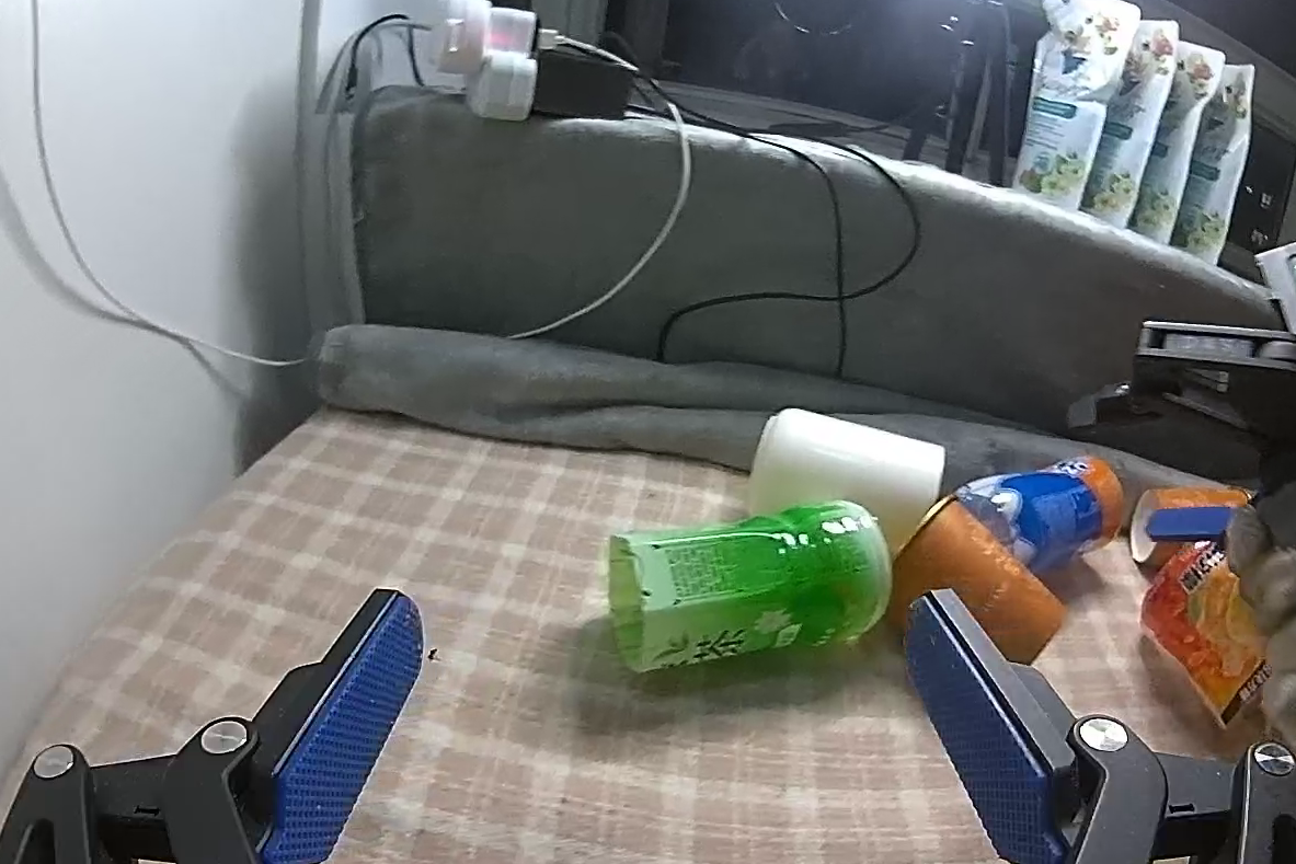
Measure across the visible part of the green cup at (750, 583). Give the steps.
Actual size ≈ 5.4 cm
Edges: (741, 522), (760, 650)
Apparent size = √((760 - 741)² + (650 - 522)²) = 129 px
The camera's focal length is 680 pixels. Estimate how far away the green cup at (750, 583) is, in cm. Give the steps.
Depth = focal length · actual size / apparent size = 680 · 5.4 / 129 = 28.5 cm
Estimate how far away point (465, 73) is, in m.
0.37
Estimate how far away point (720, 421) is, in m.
0.41
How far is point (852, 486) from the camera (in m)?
0.32
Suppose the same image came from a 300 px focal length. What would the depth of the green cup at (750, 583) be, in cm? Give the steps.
Depth = focal length · actual size / apparent size = 300 · 5.4 / 129 = 12.6 cm
